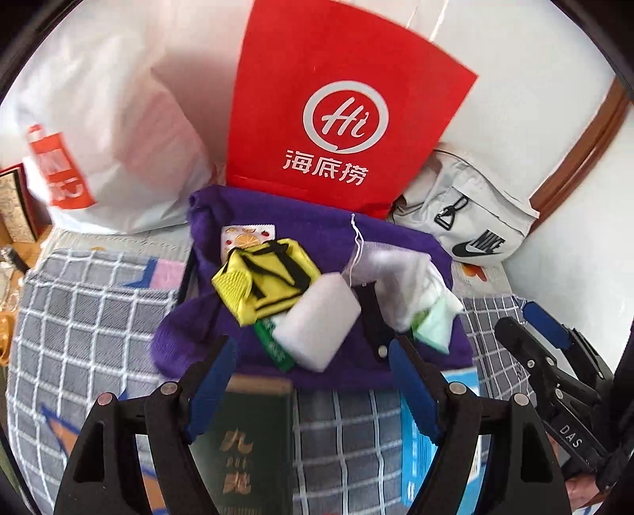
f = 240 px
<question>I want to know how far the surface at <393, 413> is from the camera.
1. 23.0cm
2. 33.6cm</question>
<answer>1</answer>
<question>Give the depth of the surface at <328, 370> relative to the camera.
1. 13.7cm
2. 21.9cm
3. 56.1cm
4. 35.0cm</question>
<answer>2</answer>
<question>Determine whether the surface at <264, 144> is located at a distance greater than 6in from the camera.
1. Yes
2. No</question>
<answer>1</answer>
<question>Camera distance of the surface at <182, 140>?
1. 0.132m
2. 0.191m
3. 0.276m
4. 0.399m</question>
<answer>2</answer>
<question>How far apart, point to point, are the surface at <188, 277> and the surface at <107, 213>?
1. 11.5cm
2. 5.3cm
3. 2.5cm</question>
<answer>1</answer>
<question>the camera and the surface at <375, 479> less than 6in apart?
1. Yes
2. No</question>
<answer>2</answer>
